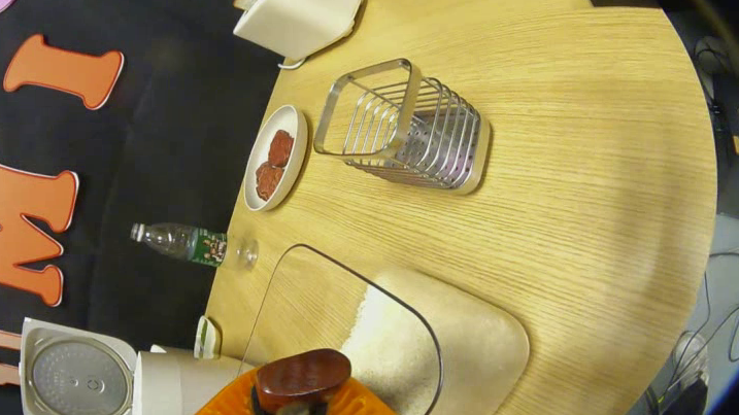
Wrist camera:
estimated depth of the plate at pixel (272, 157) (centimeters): 54.4
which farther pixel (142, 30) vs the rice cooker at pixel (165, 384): pixel (142, 30)
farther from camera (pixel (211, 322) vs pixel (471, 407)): pixel (211, 322)
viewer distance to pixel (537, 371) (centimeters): 16.4
